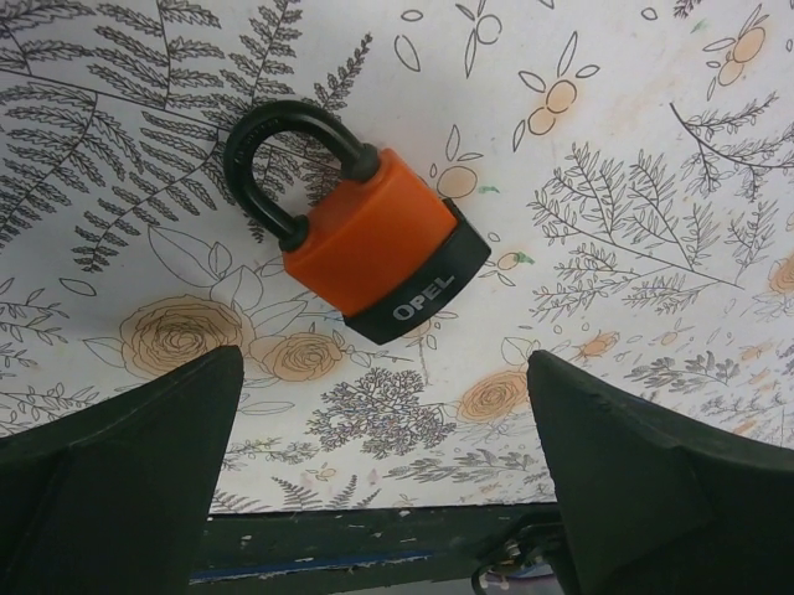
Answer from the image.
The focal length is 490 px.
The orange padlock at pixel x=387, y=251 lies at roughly 12.7 centimeters from the camera.
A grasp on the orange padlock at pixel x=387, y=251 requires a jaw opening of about 4.1 centimeters.
